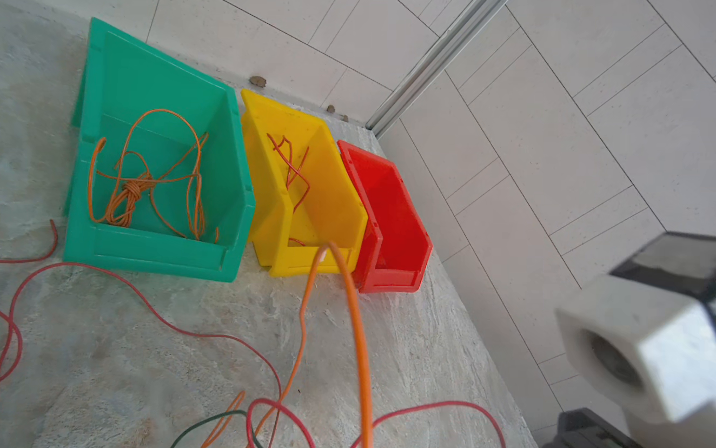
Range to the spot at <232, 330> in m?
0.312 m.
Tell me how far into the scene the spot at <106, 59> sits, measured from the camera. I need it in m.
0.314 m.
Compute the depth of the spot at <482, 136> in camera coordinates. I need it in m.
0.675 m.
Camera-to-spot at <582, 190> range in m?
0.577 m.
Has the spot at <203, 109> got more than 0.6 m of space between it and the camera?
No.
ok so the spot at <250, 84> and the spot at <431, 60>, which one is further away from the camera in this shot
The spot at <431, 60>.
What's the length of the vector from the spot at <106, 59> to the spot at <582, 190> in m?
0.621 m.
